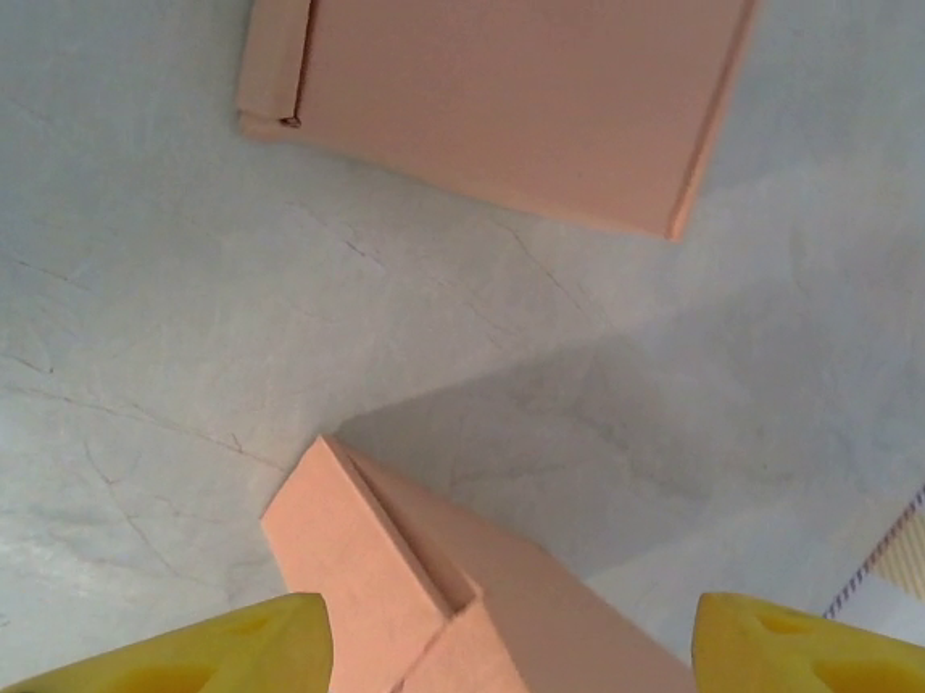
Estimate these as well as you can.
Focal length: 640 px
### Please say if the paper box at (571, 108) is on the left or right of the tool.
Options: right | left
right

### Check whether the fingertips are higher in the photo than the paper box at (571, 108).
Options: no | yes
no

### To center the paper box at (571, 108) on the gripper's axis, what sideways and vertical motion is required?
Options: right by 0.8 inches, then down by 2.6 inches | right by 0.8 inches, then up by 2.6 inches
right by 0.8 inches, then up by 2.6 inches

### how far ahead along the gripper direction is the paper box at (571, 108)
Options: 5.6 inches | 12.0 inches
5.6 inches

